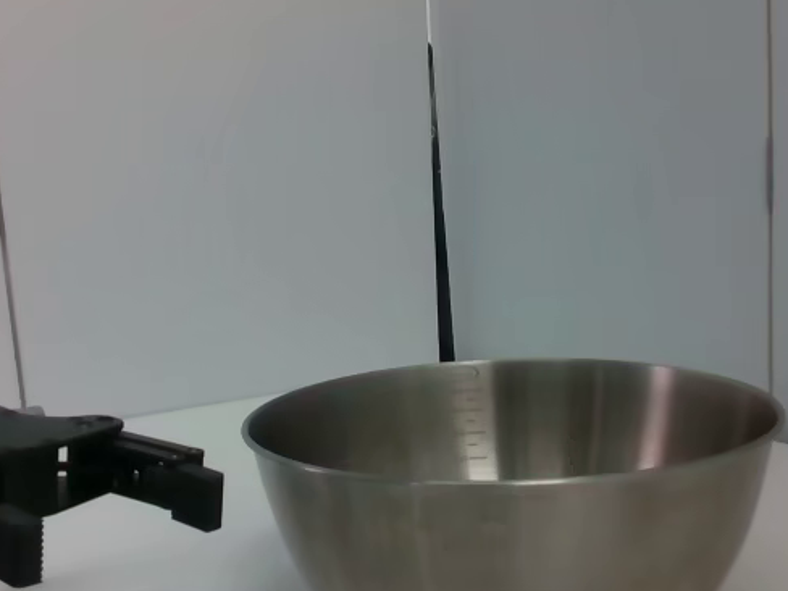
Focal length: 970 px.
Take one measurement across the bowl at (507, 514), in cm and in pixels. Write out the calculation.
True size ~ 17.8 cm
Edges: (275, 516), (751, 516)
Size in pixels = 751 - 275 = 476 px
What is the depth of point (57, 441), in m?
0.323
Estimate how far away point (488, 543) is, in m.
0.324
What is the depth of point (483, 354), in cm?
101.2
